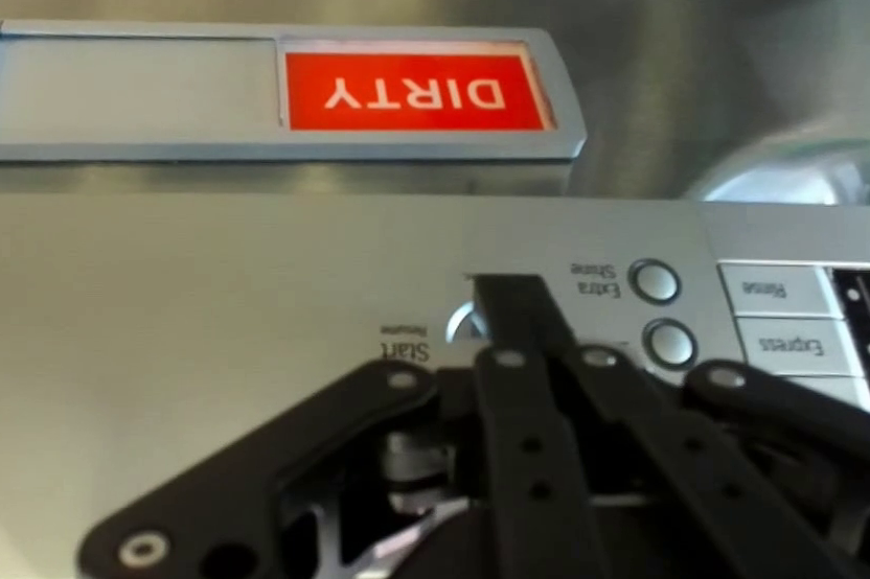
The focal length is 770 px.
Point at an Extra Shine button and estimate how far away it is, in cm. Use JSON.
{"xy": [655, 282], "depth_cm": 18.7}
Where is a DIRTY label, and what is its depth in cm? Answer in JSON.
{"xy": [418, 93], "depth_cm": 22.8}
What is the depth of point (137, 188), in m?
0.200
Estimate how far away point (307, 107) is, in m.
0.219
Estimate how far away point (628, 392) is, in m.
0.116
